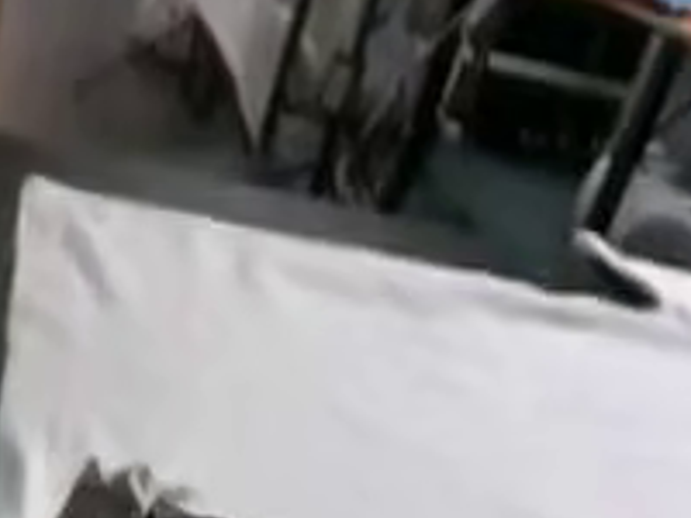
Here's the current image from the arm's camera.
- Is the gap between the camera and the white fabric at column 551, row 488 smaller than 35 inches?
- yes
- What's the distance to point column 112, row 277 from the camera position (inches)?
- approx. 20.2 inches
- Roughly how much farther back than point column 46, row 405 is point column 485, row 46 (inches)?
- approx. 152.5 inches
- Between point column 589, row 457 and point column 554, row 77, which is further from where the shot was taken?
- point column 554, row 77
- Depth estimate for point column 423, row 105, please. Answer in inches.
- approx. 95.8 inches
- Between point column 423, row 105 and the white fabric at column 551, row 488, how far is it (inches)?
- approx. 79.0 inches
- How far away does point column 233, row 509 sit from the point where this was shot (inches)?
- approx. 15.2 inches
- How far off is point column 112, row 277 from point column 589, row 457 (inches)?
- approx. 8.6 inches
